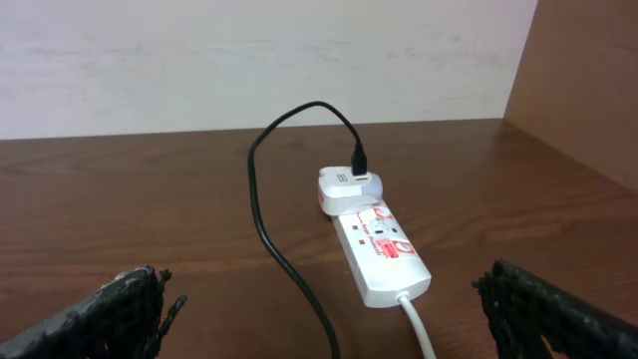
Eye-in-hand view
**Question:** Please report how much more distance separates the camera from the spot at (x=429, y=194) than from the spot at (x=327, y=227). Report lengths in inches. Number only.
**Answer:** 2.6

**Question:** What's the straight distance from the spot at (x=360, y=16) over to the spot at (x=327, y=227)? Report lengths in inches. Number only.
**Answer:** 15.1

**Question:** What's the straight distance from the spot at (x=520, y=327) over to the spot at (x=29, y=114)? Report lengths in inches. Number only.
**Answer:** 27.8

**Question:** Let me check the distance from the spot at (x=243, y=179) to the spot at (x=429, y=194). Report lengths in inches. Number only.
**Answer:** 10.3

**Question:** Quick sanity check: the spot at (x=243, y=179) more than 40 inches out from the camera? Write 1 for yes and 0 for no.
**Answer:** 0

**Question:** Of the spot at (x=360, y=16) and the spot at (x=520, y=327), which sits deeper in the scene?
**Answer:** spot at (x=360, y=16)

